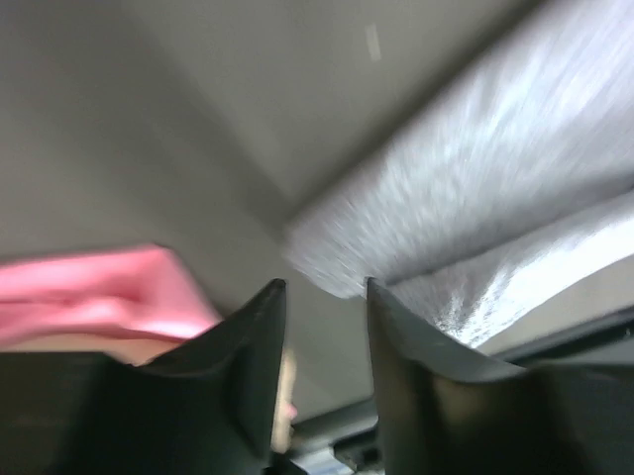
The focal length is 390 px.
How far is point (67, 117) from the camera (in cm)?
14.7
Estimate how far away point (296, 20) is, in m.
0.13
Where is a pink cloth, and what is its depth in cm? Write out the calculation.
Location: (131, 294)
Edge pixels: (108, 252), (110, 336)
Span in pixels = √((110 - 108)² + (336 - 252)²) = 84 px
True span ≈ 4.2 cm
Depth = focal length × true span / span in pixels = 390 × 4.2 / 84 = 19.5 cm
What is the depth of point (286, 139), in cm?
15.9
